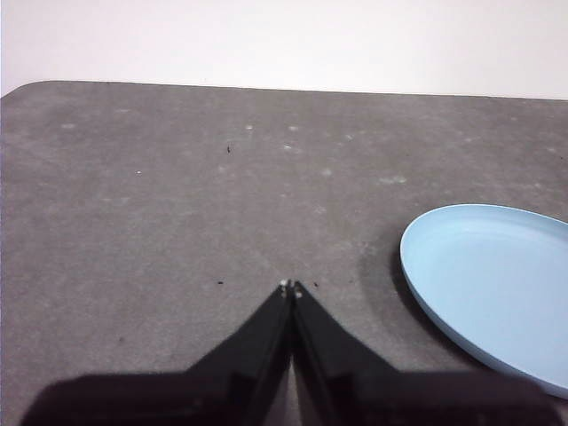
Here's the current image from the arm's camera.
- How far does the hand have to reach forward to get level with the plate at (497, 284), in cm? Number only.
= 16.5
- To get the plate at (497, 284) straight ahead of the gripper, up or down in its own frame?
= down
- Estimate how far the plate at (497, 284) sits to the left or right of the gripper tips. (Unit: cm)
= right: 16.3
